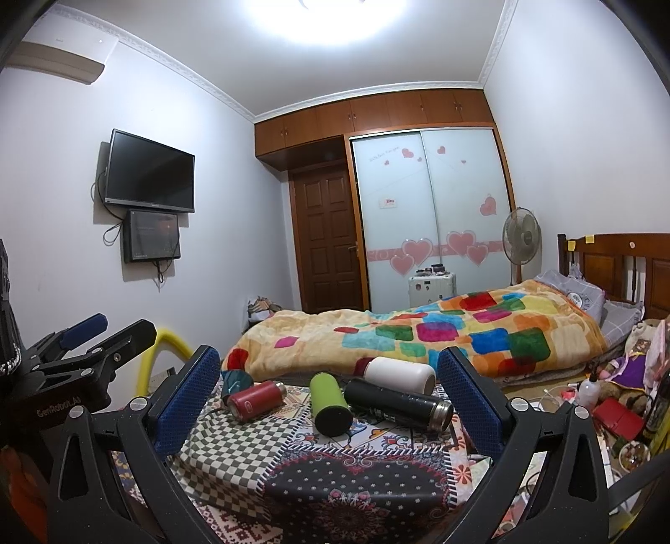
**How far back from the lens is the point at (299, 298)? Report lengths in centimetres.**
About 329.7 cm from the camera.

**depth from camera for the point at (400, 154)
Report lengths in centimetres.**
Maybe 220.6 cm.

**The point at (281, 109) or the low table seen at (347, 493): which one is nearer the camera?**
The low table seen at (347, 493) is nearer.

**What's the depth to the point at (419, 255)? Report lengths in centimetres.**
Maybe 225.7 cm.

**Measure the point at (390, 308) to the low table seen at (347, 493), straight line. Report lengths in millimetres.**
About 2207 mm apart.

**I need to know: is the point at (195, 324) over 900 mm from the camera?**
Yes

